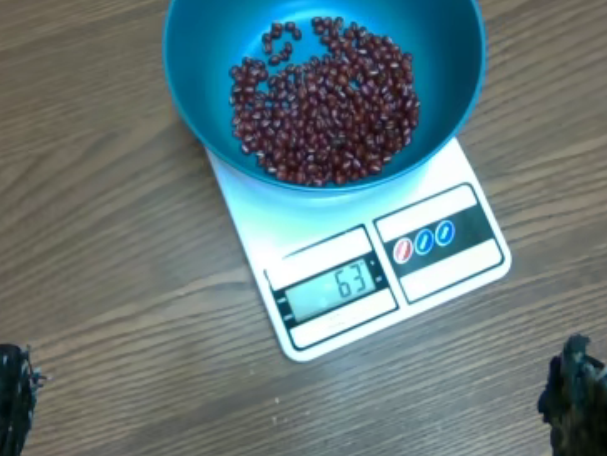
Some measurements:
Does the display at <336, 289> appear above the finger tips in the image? Yes.
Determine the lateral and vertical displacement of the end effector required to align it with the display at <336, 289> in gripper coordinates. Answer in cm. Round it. 2 cm to the right, 13 cm down.
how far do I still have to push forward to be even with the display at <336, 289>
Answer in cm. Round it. 20 cm.
